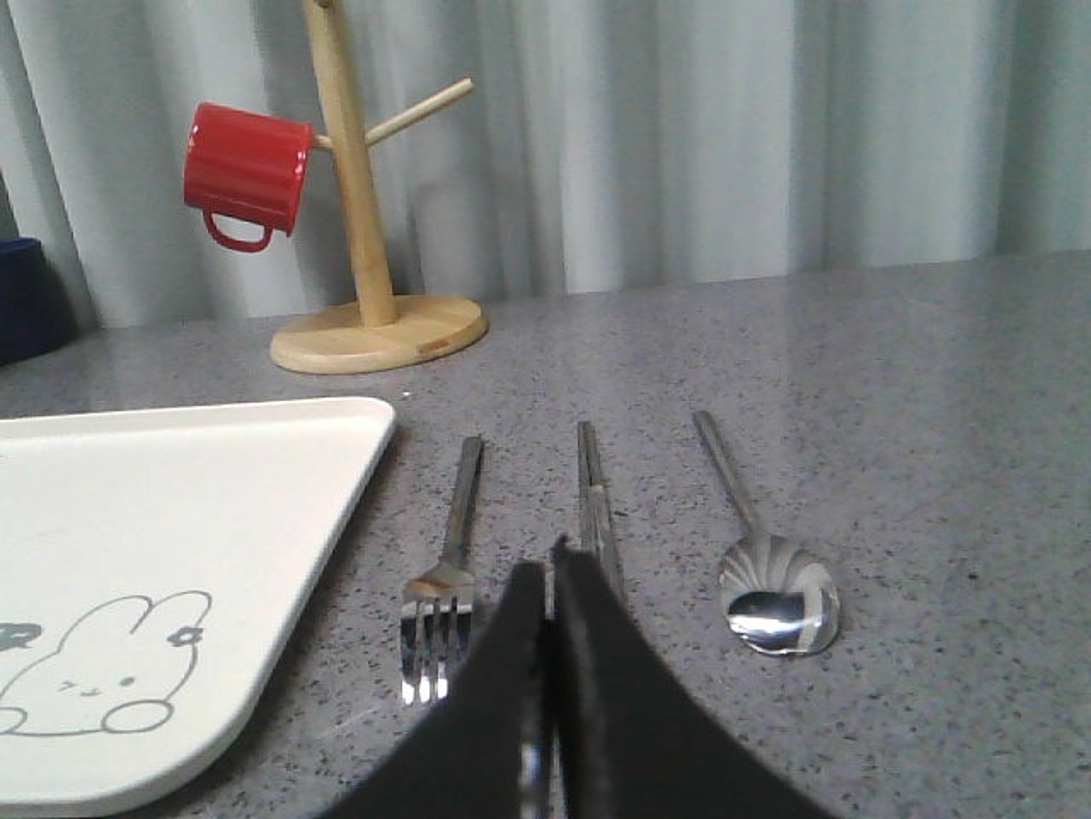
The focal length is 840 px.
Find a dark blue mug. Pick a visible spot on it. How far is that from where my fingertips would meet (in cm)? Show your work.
Where the fingertips would meet: pixel (561, 620), depth ≈ 11.7 cm
Dark blue mug: pixel (36, 307), depth ≈ 62.4 cm
Ahead = object depth − fingertip depth = 62.4 − 11.7 = 50.7 cm
Right of the fingertips ≈ -37.4 cm
Down from the fingertips ≈ -9.2 cm
Straight-line distance = √(ahead² + right² + down²) = √(50.7² + (-37.4)² + (-9.2)²) = 63.7 cm
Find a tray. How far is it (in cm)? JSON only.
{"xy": [167, 536], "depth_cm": 35.4}
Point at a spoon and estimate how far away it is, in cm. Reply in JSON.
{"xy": [778, 596], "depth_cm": 26.9}
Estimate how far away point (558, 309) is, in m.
0.629
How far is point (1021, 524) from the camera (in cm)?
30.7
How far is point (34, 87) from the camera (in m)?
0.629
